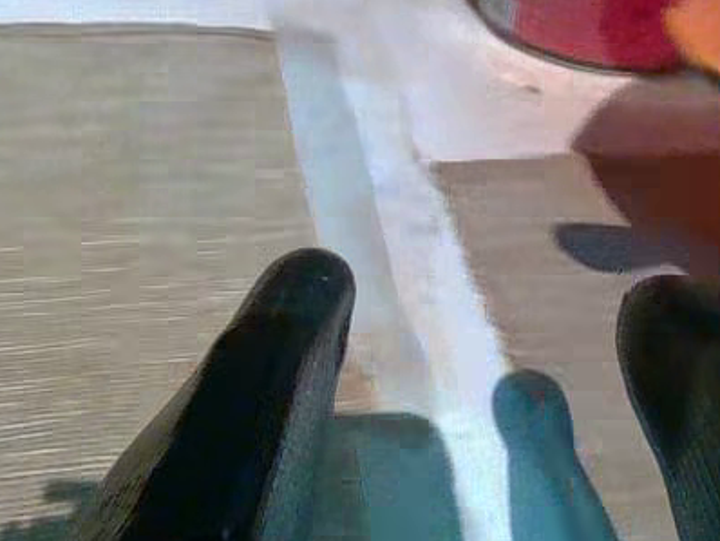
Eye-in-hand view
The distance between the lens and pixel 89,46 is 263mm.
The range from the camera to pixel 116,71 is 251mm.
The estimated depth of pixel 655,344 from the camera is 89mm.
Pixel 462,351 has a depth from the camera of 165mm.
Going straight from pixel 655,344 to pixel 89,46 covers 235mm.
